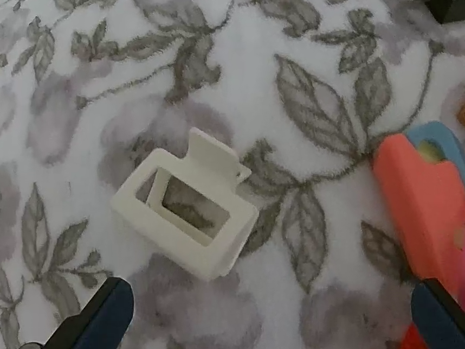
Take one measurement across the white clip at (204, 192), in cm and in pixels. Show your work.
Actual size ≈ 4.5 cm
Opposite edges: (159, 247), (236, 154)
Size in the image = √((236 - 159)² + (247 - 154)²) = 121 px
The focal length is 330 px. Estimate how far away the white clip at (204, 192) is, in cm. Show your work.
Distance = focal length · actual size / size in the image = 330 · 4.5 / 121 = 12.3 cm
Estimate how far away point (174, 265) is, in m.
0.145
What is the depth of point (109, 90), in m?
0.164
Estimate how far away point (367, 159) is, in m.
0.144
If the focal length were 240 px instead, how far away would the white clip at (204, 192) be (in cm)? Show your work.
Distance = focal length · actual size / size in the image = 240 · 4.5 / 121 = 8.9 cm
